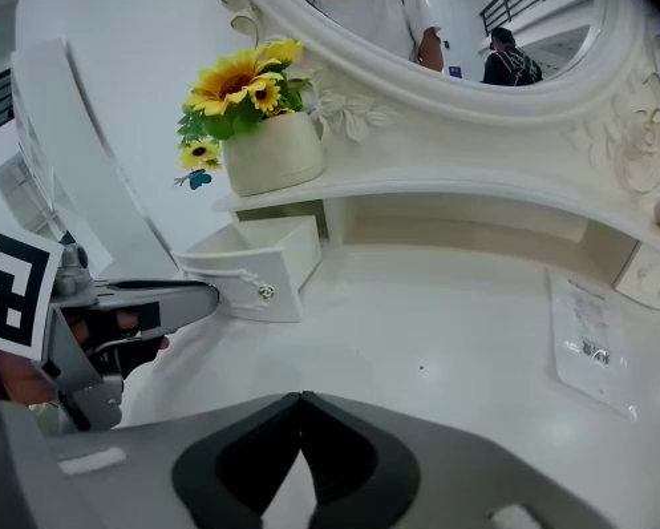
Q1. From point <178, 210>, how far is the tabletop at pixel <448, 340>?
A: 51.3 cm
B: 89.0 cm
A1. B

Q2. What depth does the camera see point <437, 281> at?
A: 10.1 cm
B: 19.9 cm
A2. B

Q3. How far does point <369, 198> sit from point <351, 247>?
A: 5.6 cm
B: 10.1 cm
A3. B

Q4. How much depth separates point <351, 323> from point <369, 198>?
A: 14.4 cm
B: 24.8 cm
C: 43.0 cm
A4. A

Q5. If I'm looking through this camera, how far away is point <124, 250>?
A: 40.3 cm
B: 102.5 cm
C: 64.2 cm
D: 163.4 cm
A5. C

